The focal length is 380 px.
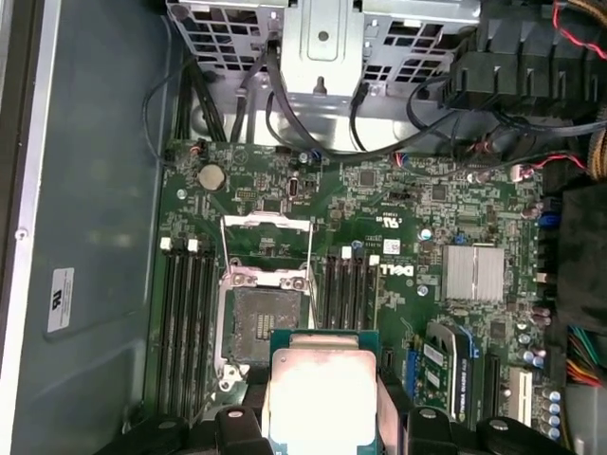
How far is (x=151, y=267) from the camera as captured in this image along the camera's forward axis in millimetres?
290

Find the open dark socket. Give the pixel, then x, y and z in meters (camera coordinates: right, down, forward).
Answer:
[263, 318], at (-0.029, 0.066, 0.289)

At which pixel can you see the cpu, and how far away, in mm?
[321,389], 148 mm

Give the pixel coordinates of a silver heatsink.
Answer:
(471, 271)

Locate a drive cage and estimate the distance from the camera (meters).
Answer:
[322,48], 0.222 meters

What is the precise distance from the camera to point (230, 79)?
32.2cm

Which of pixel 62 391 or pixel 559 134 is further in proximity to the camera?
pixel 559 134

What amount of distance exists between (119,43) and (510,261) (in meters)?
0.315

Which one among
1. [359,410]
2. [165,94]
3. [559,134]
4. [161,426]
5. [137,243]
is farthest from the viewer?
[165,94]

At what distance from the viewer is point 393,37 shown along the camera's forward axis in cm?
24.9

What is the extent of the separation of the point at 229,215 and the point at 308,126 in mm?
100

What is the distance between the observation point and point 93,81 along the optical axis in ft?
0.648

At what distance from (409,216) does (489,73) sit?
0.114 m

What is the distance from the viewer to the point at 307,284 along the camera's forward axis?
0.288 metres

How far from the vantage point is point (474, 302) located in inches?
11.59

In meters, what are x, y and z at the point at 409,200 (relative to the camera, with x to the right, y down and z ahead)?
(0.085, -0.024, 0.297)

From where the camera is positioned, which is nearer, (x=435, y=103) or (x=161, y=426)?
(x=161, y=426)

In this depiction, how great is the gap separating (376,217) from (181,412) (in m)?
0.213

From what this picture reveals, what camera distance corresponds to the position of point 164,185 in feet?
0.980

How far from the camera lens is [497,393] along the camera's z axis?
0.282 meters

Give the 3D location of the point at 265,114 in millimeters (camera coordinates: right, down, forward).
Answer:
(-31, -99, 317)
